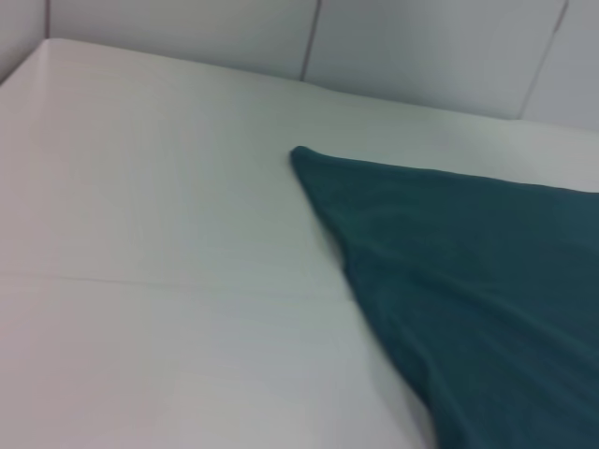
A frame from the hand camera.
Operator: Is the panelled wall @ (421, 47) more remote from the camera than the shirt @ (450, 281)? (Y/N)
Robot: Y
Operator: Work out how far the point at (137, 21) is from the camera's viewpoint.
Robot: about 827 millimetres
Operator: What's the depth to the point at (74, 16)?
Robot: about 813 millimetres
Operator: How far into the scene is the point at (265, 340), counting from the camera?
Robot: about 349 millimetres
Operator: How far back is the point at (421, 42) relative to the point at (464, 196), as seen by the camera?
Robot: about 284 millimetres
Operator: Depth reading at the point at (320, 416)?
Robot: about 306 millimetres
Operator: For this image, is the point at (54, 317) less than 160 millimetres away from the camera? (Y/N)
Robot: N
Operator: Please compute the straight-line distance between the shirt @ (450, 281) and the panelled wall @ (421, 47).
Robot: about 572 millimetres
